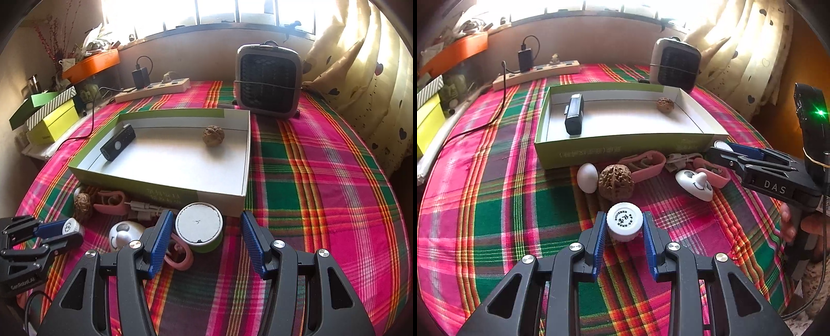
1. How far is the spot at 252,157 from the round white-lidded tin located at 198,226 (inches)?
about 4.8 in
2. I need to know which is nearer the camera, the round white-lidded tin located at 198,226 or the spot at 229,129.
the round white-lidded tin located at 198,226
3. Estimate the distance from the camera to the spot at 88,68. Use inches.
about 14.5 in
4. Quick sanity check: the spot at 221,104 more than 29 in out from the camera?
no
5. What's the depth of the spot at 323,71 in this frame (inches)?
about 12.2 in
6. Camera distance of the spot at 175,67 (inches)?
about 20.0 in
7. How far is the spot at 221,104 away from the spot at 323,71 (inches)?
about 14.7 in
